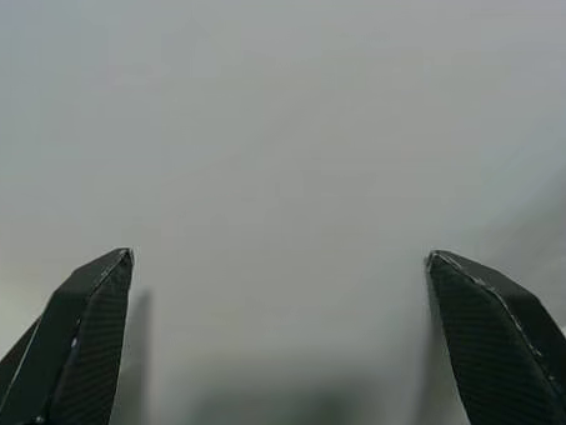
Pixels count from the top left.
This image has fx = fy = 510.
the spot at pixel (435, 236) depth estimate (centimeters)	12
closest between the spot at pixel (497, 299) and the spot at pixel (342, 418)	spot at pixel (497, 299)
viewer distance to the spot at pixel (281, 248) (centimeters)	13
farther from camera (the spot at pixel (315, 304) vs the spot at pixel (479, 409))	spot at pixel (315, 304)
